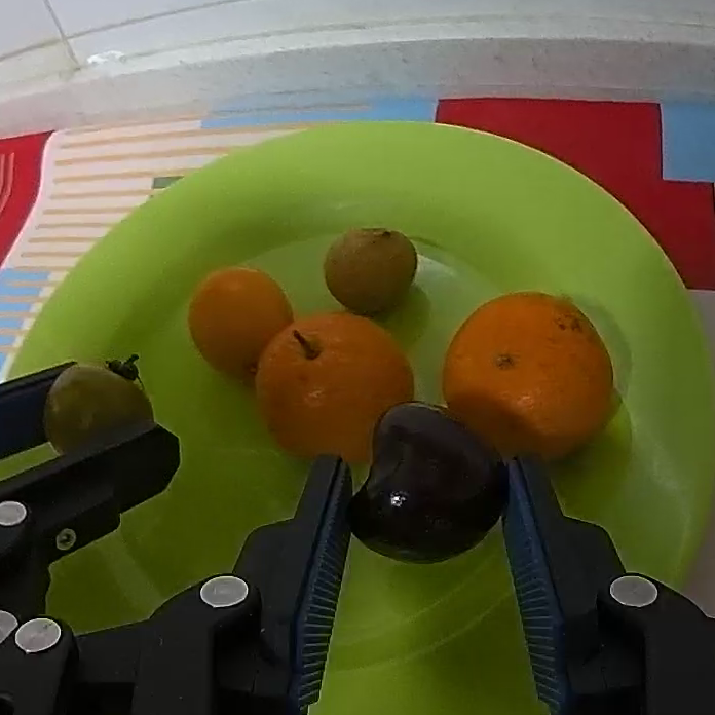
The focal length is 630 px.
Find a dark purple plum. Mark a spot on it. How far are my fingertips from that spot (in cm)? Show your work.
Where the fingertips would meet: pixel (431, 476), depth ≈ 12.9 cm
Dark purple plum: pixel (427, 500), depth ≈ 10.3 cm
Ahead = object depth - fingertip depth = 10.3 - 12.9 = -2.6 cm
Right of the fingertips ≈ -0.1 cm
Down from the fingertips ≈ -0.3 cm
Total distance = sqrt(ahead^2 + right^2 + down^2) = sqrt((-2.6)^2 + (-0.1)^2 + (-0.3)^2) = 2.6 cm
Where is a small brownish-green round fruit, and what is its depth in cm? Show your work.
Position in the image: (369, 269)
Opposite edges: (325, 258), (413, 283)
Apparent size = sqrt((413 - 325)^2 + (283 - 258)^2) = 91 px
Physical size ≈ 2.7 cm
Distance = focal length * physical size / apparent size = 630 * 2.7 / 91 = 18.7 cm
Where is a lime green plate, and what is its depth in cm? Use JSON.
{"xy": [664, 478], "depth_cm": 13.8}
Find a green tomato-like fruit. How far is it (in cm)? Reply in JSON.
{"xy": [93, 403], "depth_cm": 13.3}
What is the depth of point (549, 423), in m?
0.139
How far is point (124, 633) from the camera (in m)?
0.068
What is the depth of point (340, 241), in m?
0.187
